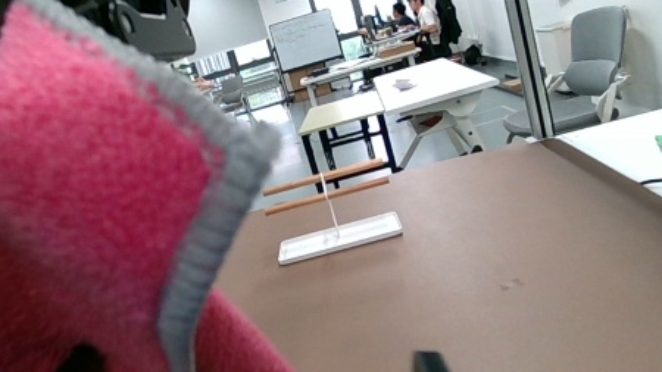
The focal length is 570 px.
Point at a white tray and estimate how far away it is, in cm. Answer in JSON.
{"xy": [377, 228], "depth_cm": 105.0}
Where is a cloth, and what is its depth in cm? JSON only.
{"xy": [56, 210], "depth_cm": 10.6}
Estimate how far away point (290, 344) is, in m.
0.776
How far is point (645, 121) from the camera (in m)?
1.275
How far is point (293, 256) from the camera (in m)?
1.037
